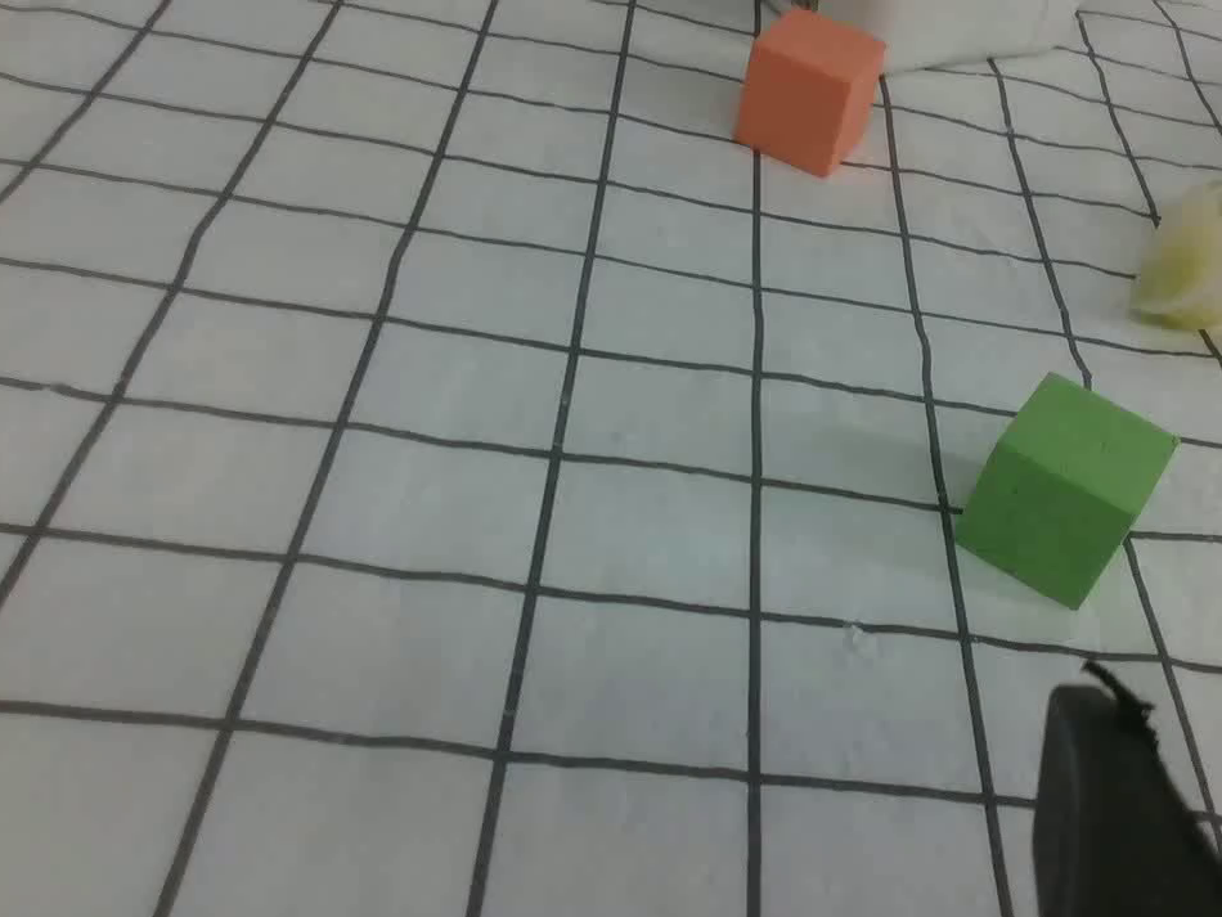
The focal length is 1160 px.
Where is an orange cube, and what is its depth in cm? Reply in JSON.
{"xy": [811, 89], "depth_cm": 37.2}
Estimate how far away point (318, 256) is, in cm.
30.9
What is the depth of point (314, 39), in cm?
38.6
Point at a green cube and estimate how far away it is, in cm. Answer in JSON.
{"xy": [1064, 488], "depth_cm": 25.8}
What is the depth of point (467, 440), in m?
0.28
